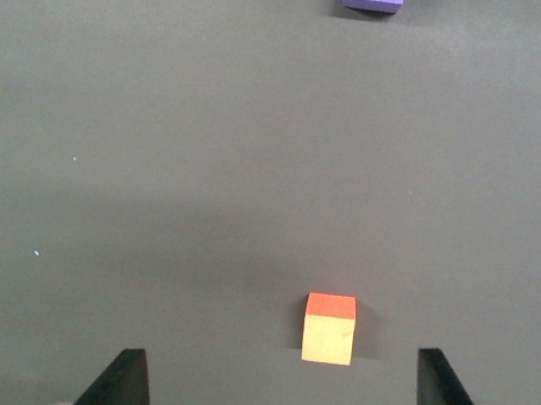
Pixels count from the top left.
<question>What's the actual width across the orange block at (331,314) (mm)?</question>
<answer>58 mm or so.</answer>
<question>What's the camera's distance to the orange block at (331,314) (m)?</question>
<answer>Roughly 0.560 m.</answer>
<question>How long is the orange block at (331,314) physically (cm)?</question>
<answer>Approximately 8.5 cm.</answer>
